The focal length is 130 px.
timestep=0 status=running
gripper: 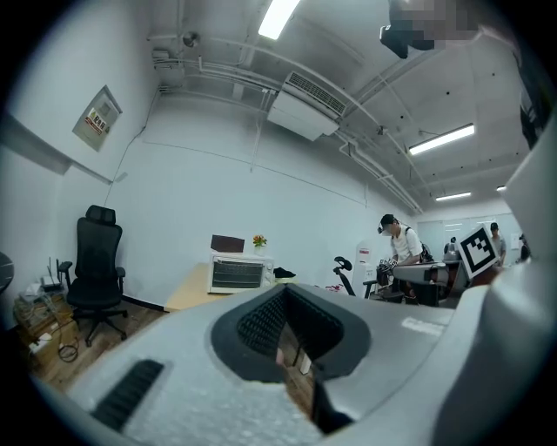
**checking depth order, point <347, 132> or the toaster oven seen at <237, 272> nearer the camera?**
The toaster oven seen at <237, 272>, by the look of it.

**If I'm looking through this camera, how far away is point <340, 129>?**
1.78 meters or so.

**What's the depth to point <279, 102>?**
About 1.40 meters.

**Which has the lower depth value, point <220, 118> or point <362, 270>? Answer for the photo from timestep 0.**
Point <220, 118>, I think.

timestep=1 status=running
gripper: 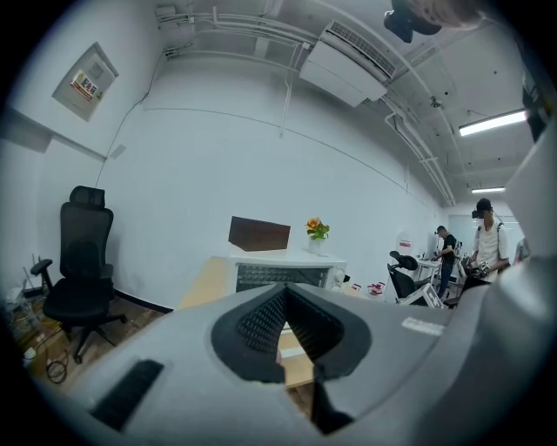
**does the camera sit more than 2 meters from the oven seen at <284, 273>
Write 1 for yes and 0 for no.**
0

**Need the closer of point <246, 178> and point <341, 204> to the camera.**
I'd say point <246, 178>.

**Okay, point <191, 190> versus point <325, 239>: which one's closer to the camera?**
Should be point <325, 239>.

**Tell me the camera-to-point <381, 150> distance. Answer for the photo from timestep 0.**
Its depth is about 2.22 meters.

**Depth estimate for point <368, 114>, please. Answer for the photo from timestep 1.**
1.65 meters or so.

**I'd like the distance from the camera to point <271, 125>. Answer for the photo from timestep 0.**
Somewhere near 1.95 meters.

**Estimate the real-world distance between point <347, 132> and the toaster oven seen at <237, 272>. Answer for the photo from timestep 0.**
Straight line: 2.52 meters.

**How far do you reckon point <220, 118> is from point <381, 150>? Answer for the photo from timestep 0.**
Just about 3.14 meters.

